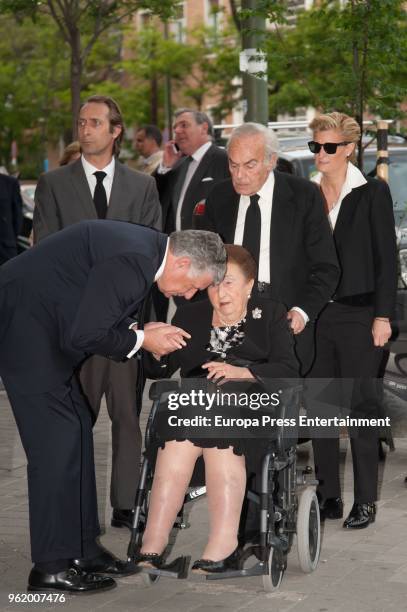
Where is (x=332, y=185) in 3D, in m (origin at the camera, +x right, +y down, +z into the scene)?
(0.67, -0.63, 7.06)

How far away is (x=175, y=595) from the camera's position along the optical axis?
18.2 ft

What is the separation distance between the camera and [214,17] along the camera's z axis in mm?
48094

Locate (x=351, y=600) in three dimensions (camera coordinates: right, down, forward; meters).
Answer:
(0.59, 1.17, 5.41)

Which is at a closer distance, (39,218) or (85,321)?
(85,321)

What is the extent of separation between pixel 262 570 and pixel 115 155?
2.76m

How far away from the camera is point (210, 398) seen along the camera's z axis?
5730 millimetres

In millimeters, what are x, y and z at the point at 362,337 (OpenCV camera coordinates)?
(806, 160, 6879)

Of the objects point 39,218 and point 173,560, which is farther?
point 39,218

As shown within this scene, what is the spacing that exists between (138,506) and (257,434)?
58 cm

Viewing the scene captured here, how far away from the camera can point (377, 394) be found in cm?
712

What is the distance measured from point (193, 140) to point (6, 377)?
5.09 meters

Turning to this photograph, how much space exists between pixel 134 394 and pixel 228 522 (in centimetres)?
147

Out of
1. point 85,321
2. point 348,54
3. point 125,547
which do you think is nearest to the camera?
point 85,321

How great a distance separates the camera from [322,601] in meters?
5.41

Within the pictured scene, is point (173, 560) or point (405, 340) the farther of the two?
point (405, 340)

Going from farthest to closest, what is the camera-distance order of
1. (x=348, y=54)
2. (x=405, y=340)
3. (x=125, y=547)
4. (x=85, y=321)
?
1. (x=348, y=54)
2. (x=405, y=340)
3. (x=125, y=547)
4. (x=85, y=321)

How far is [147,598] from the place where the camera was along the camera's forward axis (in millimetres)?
5504

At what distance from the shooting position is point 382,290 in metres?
6.82

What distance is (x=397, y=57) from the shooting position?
400 inches

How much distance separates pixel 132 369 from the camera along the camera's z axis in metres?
6.88

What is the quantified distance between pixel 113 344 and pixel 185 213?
4.96 metres

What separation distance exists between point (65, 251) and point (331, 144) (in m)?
1.97
